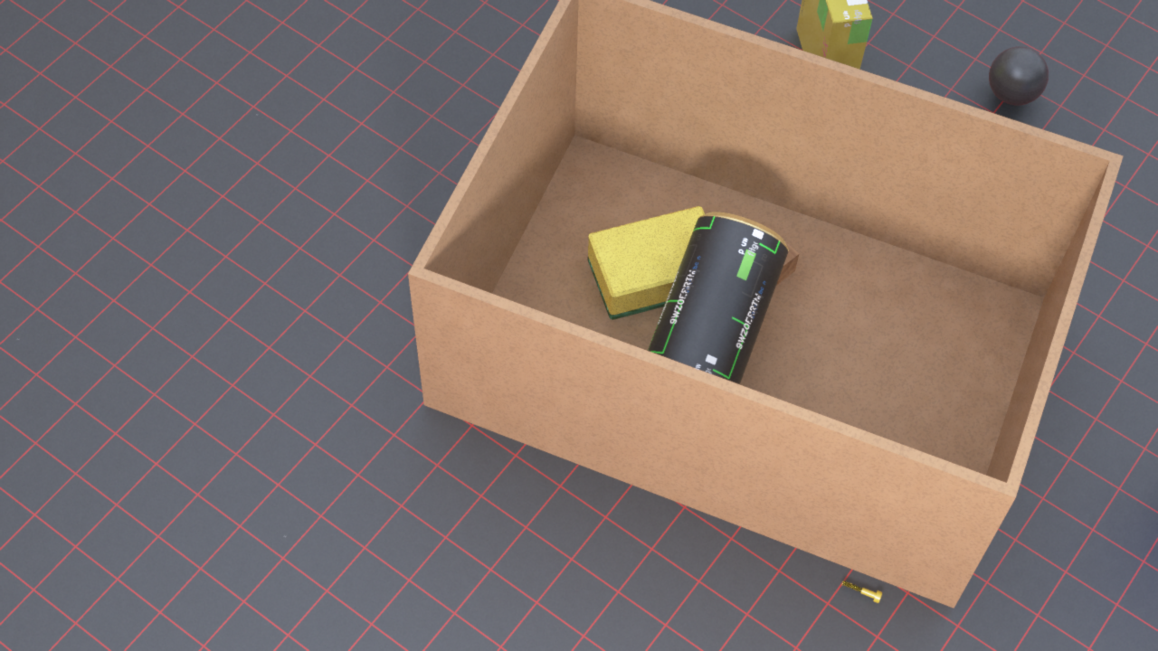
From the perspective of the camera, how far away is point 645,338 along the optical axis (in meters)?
1.225

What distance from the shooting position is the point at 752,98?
119.5 centimetres

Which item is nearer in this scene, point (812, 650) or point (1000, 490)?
point (1000, 490)

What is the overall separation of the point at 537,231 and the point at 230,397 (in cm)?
25.2

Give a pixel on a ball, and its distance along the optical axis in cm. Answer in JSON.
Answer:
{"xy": [1019, 75], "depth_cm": 130.6}

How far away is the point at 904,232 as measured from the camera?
1.252m

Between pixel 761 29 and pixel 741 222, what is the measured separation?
0.909 feet

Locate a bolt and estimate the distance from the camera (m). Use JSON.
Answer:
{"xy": [864, 591], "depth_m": 1.128}

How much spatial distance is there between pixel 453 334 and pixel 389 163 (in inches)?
9.91

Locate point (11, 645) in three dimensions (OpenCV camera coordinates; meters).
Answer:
(-0.361, 0.203, 1.105)

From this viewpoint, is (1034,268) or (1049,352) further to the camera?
(1034,268)

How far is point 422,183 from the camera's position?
129.2cm

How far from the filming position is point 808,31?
133.9 centimetres

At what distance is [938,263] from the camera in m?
1.262

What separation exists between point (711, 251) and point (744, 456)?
155 millimetres

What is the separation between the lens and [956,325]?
123.5 cm

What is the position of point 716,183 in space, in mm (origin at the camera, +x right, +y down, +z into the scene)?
(102, -106, 1294)

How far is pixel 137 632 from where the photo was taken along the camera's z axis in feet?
3.643
